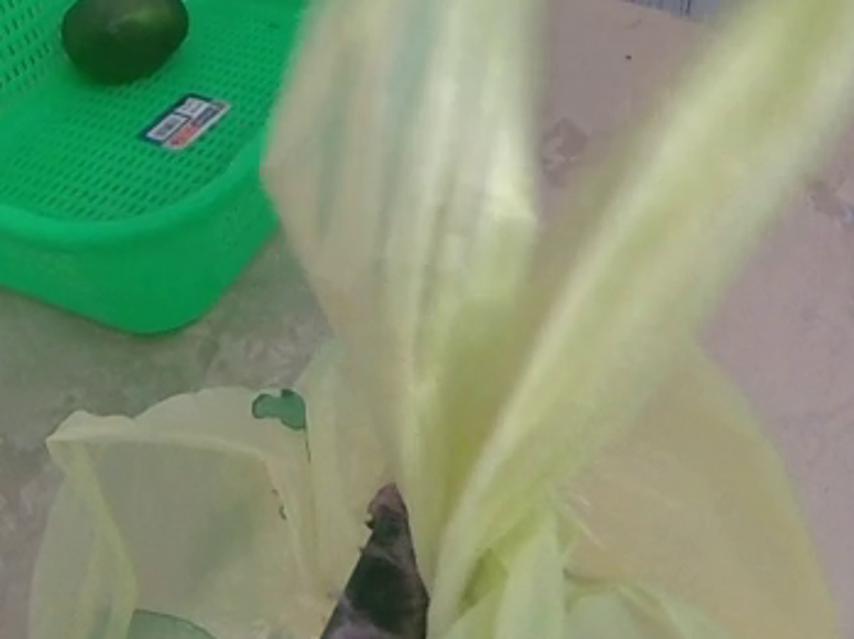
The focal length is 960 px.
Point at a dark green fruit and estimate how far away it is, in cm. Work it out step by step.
Position in the image: (123, 33)
Endpoints: (62, 33), (187, 33)
Apparent span = 187 − 62 = 125 px
Real span ≈ 7.7 cm
Distance = focal length × real span ÷ apparent span = 960 × 7.7 ÷ 125 = 59.1 cm
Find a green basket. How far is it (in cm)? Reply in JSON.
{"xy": [3, 170], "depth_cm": 55.9}
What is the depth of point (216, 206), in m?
0.390
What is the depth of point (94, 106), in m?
0.604
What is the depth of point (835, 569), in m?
0.358
